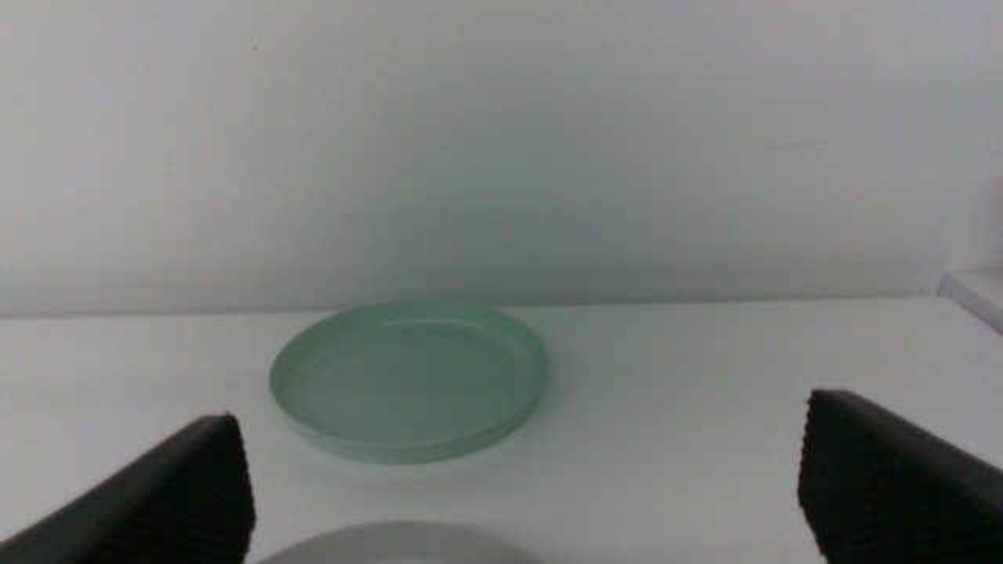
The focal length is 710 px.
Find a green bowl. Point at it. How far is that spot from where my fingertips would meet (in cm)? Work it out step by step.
Where the fingertips would meet: pixel (534, 476), depth ≈ 11.9 cm
Green bowl: pixel (409, 381), depth ≈ 50.1 cm
Forward = object depth - fingertip depth = 50.1 - 11.9 = 38.2 cm
Right of the fingertips ≈ -6.5 cm
Down from the fingertips ≈ 3.6 cm
Distance = √(forward² + right² + down²) = √(38.2² + (-6.5)² + 3.6²) = 38.9 cm
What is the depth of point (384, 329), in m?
0.568
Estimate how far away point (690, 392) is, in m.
0.496
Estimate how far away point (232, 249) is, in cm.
64.6
